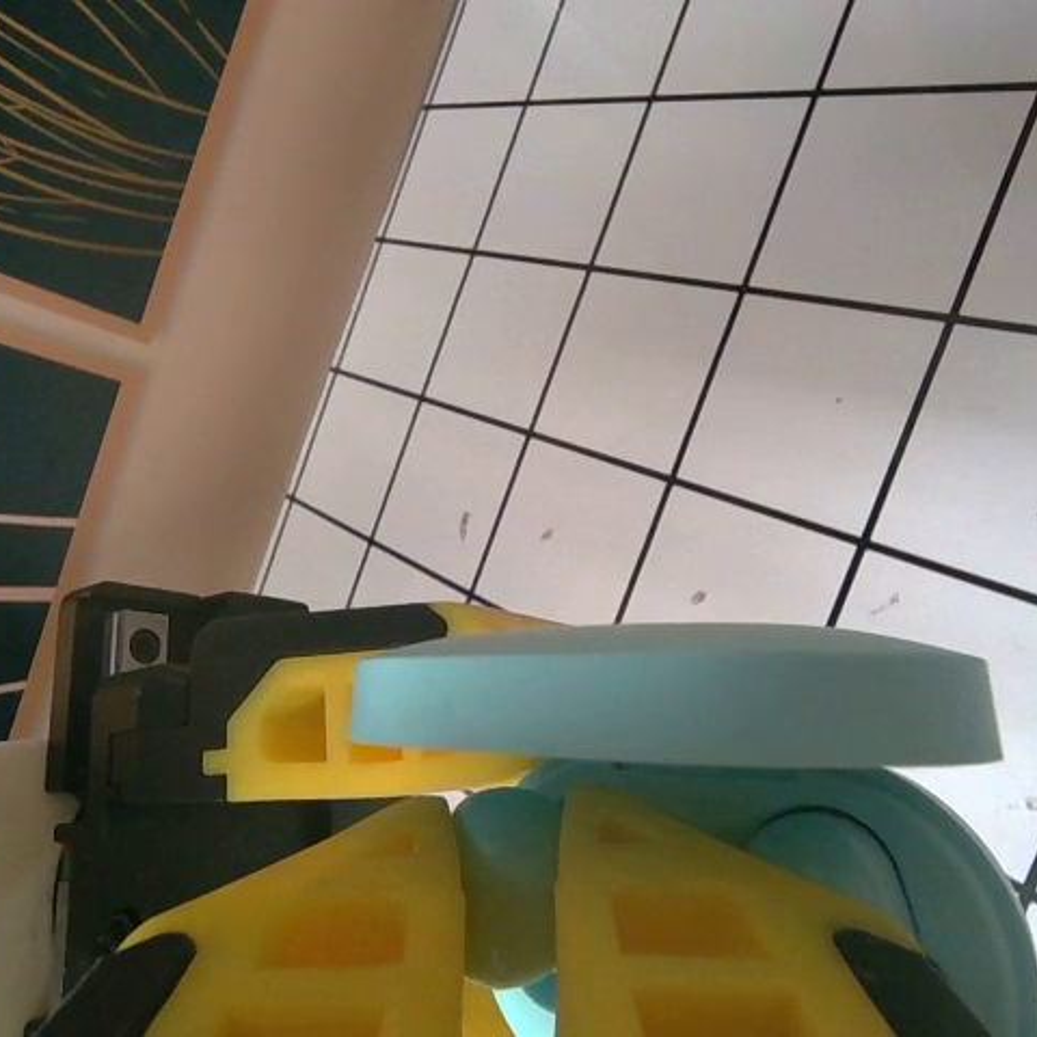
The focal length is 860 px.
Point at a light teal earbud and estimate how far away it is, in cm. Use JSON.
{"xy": [502, 921], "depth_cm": 8.3}
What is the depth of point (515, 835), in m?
0.085
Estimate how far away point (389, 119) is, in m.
0.642
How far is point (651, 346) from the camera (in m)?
0.450
